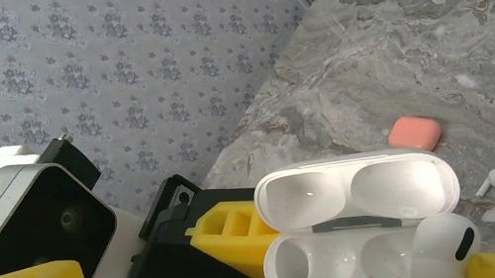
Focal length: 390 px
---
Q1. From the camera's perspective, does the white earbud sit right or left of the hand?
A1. Right

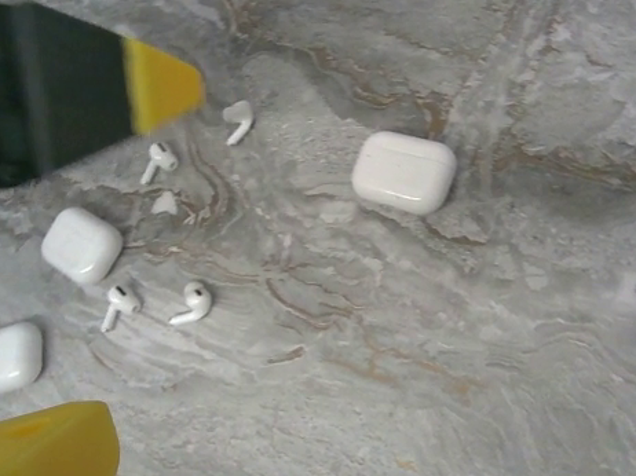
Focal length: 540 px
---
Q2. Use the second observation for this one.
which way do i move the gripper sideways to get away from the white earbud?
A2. Right

